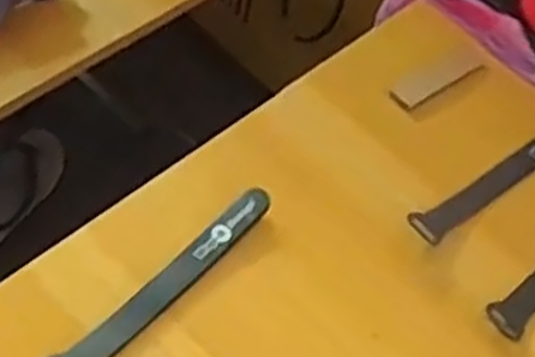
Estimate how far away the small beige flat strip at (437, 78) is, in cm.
61.5
